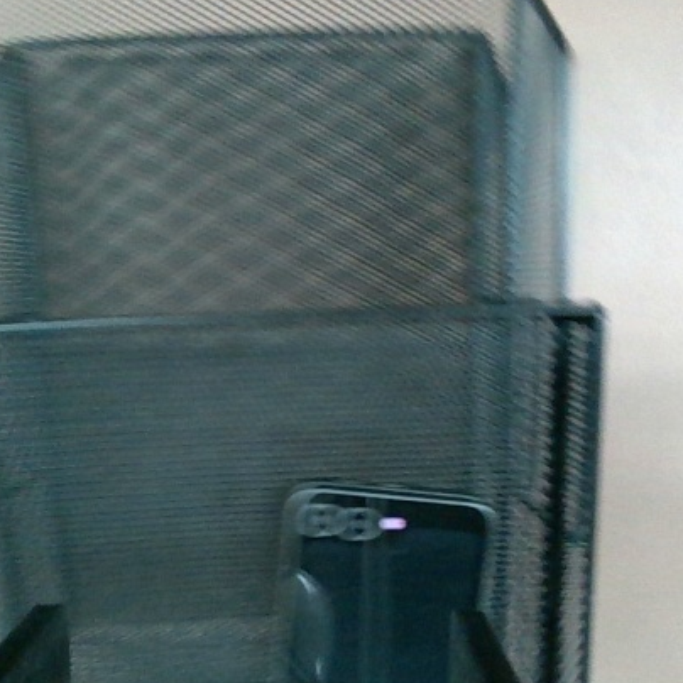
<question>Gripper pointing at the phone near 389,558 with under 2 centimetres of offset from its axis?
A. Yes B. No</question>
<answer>B. No</answer>
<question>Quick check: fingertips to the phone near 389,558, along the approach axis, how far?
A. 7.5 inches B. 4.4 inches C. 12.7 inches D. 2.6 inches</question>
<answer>D. 2.6 inches</answer>
